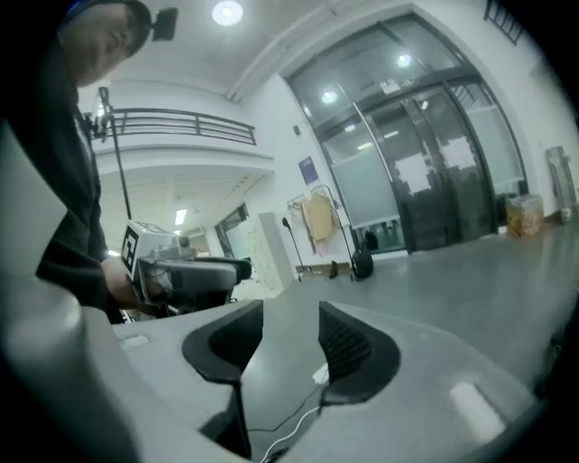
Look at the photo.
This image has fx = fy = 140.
### Find the real distance, not the image one, between the point at <321, 230> and the point at <286, 246>. A rough figure will do.
1.2 meters.

### Tell me the distance from the camera to the point at <188, 169>. A rough figure will do.
1.6 meters.

### Please report how much more distance separates the camera from the point at <286, 246> than from the point at <321, 230>. A rough figure will do.
1.0 meters.

